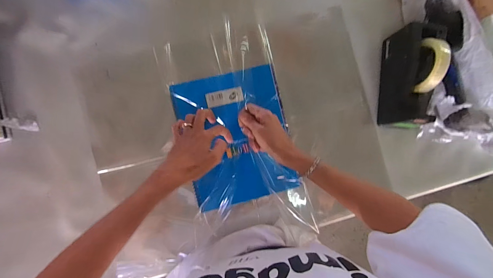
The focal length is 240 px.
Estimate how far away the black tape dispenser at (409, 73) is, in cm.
49.9
